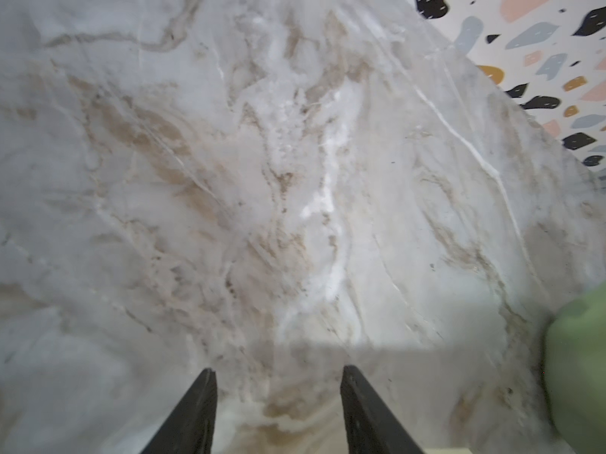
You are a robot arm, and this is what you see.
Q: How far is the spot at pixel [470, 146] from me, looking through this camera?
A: 27.2 centimetres
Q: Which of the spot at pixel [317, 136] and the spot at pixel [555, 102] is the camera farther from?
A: the spot at pixel [555, 102]
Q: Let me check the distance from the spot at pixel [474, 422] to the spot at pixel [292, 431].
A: 17.0 centimetres
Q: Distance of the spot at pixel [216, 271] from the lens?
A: 11.4 centimetres
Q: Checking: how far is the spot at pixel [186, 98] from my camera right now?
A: 11.8 centimetres
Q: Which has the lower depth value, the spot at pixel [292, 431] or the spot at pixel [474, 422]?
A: the spot at pixel [292, 431]
